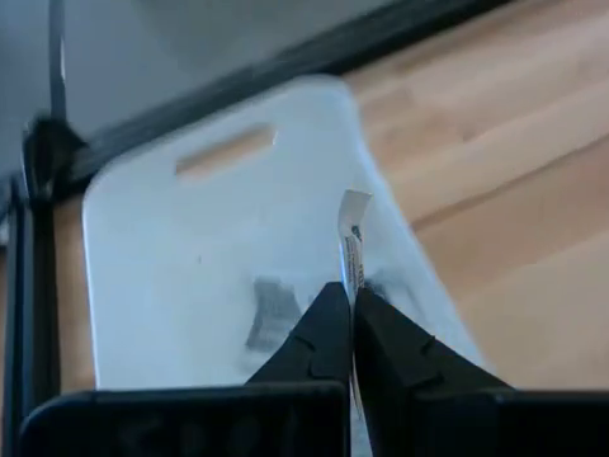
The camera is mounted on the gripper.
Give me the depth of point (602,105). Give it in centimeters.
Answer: roughly 24.8 centimeters
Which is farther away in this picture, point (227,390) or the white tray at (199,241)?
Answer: the white tray at (199,241)
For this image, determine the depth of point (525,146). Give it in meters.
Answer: roughly 0.247 meters
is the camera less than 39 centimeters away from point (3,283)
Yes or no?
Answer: yes
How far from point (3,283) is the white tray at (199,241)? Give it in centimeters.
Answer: roughly 15.1 centimeters
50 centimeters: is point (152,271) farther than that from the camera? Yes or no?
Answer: no
